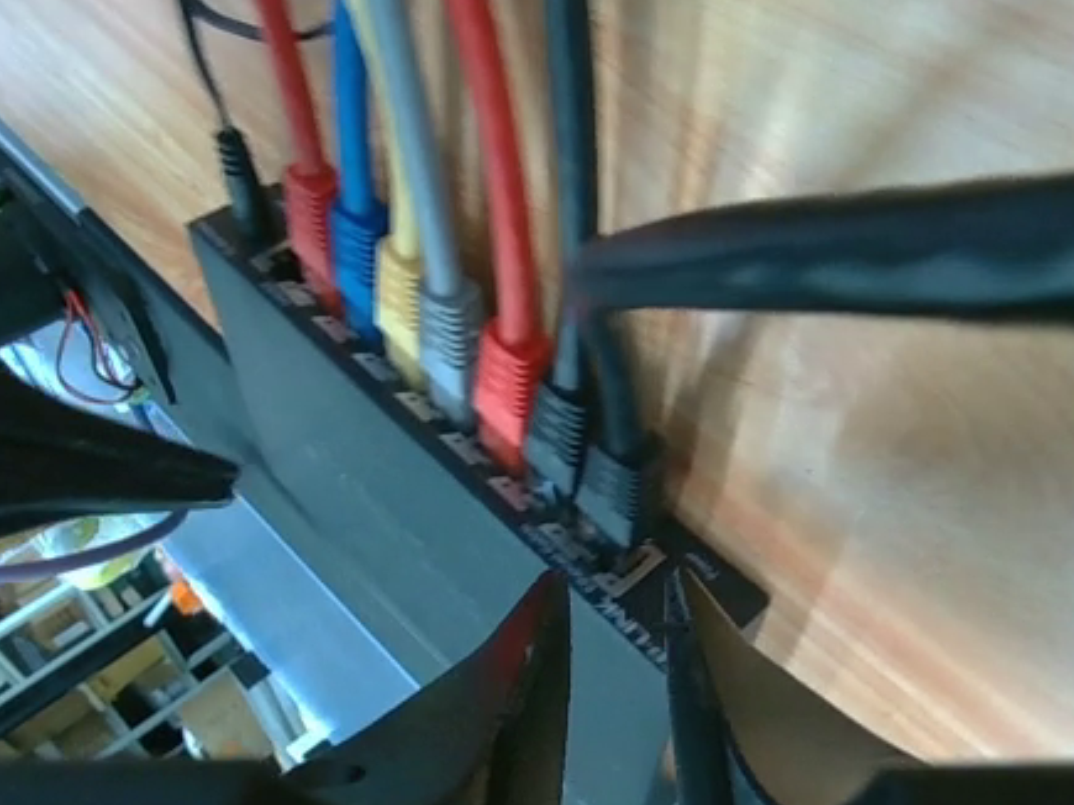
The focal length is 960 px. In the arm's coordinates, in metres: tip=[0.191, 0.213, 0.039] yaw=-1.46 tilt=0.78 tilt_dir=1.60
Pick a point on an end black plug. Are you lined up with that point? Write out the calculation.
End black plug: at (618, 490)
Spot straight below the gripper: (740, 491)
Error right in the image ≈ -0.013 m
Error up in the image ≈ 0.002 m
Image right, in the arm's axes = (cos(yaw), sin(yaw)) = (cos(-1.46), sin(-1.46)) = (0.111, -0.994)
Image up, in the arm's axes = (-sin(yaw), cos(yaw)) = (0.994, 0.111)
Move = error right × image right + error up × image up = -0.013 × (0.111, -0.994) + 0.002 × (0.994, 0.111) = (0.001, 0.013) m
Target = tip + move = (0.191, 0.213) + (0.001, 0.013) = (0.192, 0.226) m
Distance to move = √(0.001² + 0.013²) = 0.013 m
Lined up (within 0.02 m)? 0.013 < 0.02, so yes
